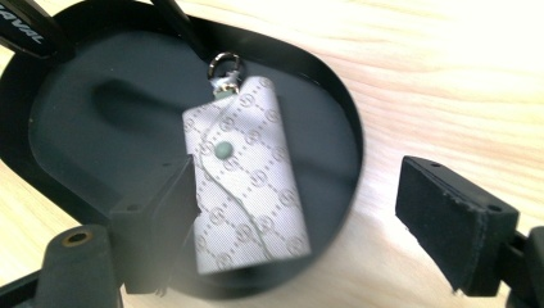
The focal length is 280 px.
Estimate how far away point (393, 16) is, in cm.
19.3
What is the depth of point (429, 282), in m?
0.14
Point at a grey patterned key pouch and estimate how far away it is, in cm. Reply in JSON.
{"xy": [250, 227], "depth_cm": 14.6}
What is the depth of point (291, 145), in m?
0.18
